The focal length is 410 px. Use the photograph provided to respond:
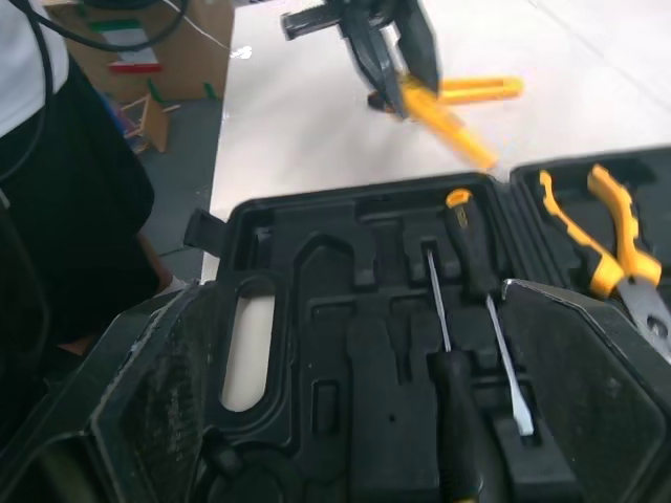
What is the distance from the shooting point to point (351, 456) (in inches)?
7.46

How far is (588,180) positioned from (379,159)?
0.156m

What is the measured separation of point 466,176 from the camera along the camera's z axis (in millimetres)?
285

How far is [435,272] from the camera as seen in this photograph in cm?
25.0

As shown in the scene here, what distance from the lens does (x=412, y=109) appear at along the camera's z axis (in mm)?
260

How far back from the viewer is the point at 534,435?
0.184 metres

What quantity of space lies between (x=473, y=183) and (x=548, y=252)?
7.1 cm

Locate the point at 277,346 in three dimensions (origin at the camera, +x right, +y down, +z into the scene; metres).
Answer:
(-0.032, 0.053, 0.229)

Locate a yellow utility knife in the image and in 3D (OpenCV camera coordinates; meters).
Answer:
(482, 87), at (0.143, -0.158, 0.392)

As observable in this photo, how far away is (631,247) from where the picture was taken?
0.742 ft

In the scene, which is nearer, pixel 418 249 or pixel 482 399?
pixel 482 399

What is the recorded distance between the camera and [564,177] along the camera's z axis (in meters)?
0.278

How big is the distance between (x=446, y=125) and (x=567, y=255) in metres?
0.104

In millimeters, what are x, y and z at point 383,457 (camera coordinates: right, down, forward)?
(23, 95, 187)

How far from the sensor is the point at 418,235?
0.270 m

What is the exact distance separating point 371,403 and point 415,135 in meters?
0.245

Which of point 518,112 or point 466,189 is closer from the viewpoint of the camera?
point 466,189

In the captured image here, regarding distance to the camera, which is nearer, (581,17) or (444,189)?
(444,189)
